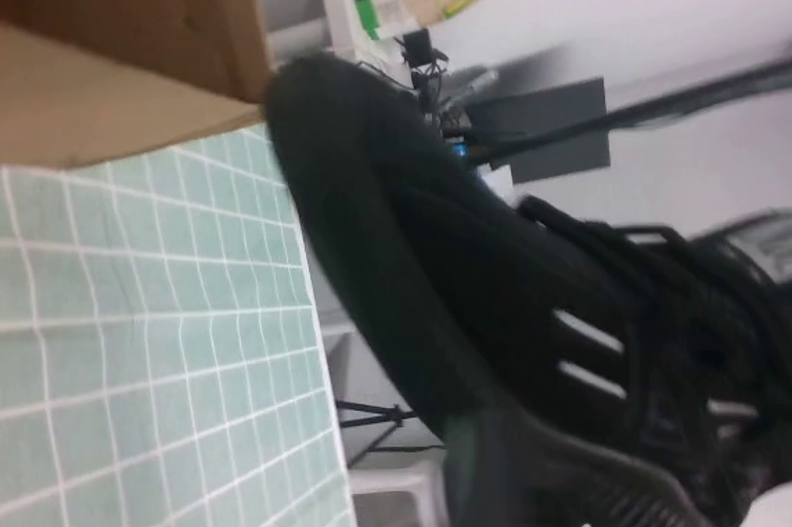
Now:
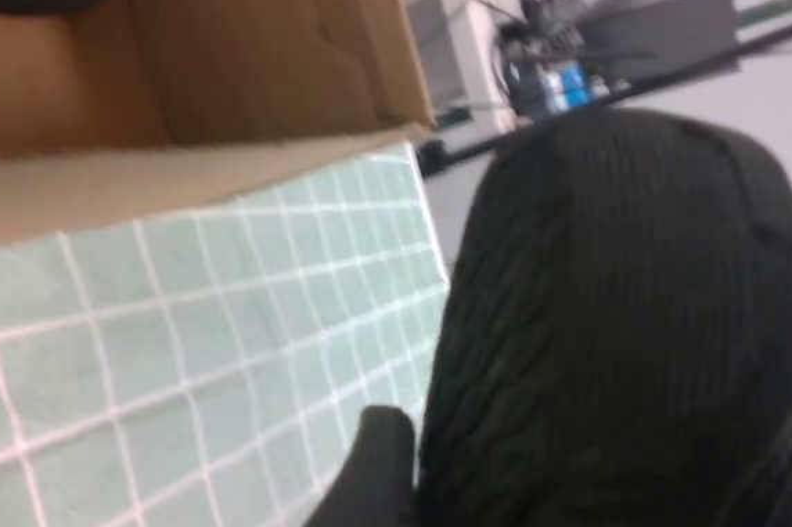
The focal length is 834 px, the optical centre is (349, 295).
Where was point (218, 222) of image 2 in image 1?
[86, 189]
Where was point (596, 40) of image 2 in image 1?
[480, 122]
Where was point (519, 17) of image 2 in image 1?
[409, 88]
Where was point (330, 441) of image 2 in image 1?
[178, 415]
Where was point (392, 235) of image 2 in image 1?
[262, 248]
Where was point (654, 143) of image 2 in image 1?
moved
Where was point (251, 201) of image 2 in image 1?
[122, 180]
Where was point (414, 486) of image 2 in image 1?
on the gripper
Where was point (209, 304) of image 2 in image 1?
[69, 259]
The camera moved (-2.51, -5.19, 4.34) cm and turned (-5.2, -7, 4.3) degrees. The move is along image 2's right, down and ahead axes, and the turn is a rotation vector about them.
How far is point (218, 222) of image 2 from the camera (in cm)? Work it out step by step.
Match in image 1: (86, 189)
Lens distortion: small
With the camera's turn undone = (86, 189) rotated by (5.2, 7, -4.3) degrees = (182, 132)
Parallax in y = 132 - 222 = -90 px
Pixels from centre = 132 - 295 = -163 px
Depth = (focal length × move down - pixels from centre × move ahead) / parallax = (834 × (-5.19) - (-163) × 4.34) / (-90) = (-4328.46 - (-707.42)) / (-90) = -3621.04 / (-90) = 40.2 cm
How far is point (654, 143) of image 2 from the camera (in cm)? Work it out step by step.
Match in image 1: it moved, so can't triangulate
Depth by eye ≈ 8.6 cm
